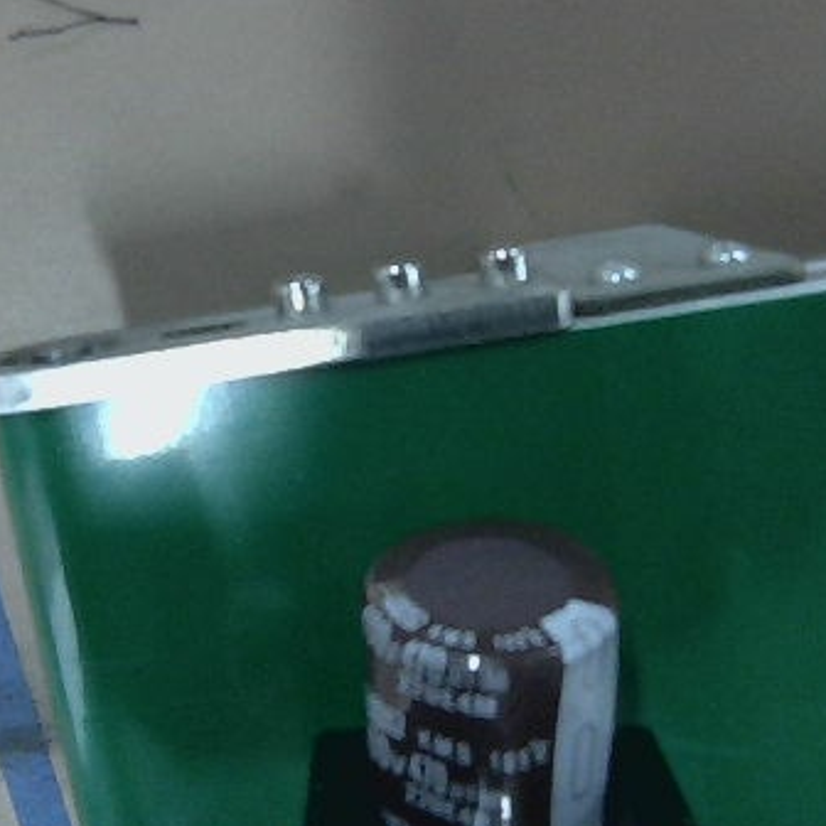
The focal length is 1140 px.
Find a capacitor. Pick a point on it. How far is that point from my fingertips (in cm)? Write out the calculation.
Where the fingertips would meet: at (480, 800), depth: about 16.0 cm
Capacitor: at (492, 640), depth: about 12.8 cm
Forward = object depth - fingertip depth = 12.8 - 16.0 = -3.2 cm
Right of the fingertips: about -0.1 cm
Down from the fingertips: about -3.0 cm
Straight-line distance = sqrt(forward^2 + right^2 + down^2) = sqrt((-3.2)^2 + (-0.1)^2 + (-3.0)^2) = 4.4 cm
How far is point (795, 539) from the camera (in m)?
0.165
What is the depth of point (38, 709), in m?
0.233
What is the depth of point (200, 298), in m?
0.219
